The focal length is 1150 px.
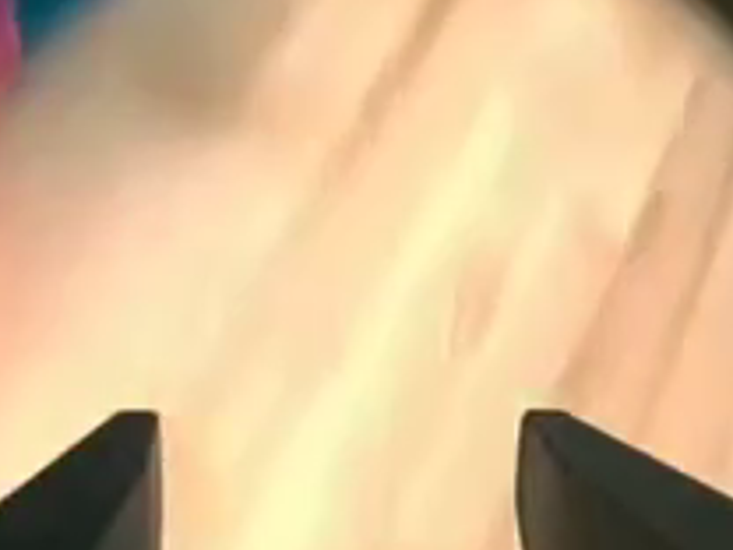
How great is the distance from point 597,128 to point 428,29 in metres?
0.099

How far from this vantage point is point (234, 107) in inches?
17.90

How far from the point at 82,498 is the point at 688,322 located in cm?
50.3

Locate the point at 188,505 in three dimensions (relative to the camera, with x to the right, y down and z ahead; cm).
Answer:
(-6.3, 8.0, 39.4)

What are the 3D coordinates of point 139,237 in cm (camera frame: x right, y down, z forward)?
(-8.5, -1.4, 41.4)

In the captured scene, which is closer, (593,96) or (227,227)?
(227,227)

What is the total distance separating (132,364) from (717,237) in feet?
1.049

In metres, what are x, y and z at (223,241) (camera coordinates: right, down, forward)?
(-0.056, -0.013, 0.433)

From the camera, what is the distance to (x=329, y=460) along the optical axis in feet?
1.411

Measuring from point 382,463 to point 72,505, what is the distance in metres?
0.367

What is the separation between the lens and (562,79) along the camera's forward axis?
0.561 meters

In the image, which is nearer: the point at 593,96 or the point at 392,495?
the point at 392,495

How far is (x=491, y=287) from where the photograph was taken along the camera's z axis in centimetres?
49.7

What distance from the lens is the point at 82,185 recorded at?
40.9cm

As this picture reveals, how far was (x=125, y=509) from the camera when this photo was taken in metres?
0.082

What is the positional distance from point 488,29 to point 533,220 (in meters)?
0.095

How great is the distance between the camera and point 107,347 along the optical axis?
0.395 meters

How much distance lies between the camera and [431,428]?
459 millimetres

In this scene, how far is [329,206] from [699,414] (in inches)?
8.08

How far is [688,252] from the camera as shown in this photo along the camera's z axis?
22.45 inches
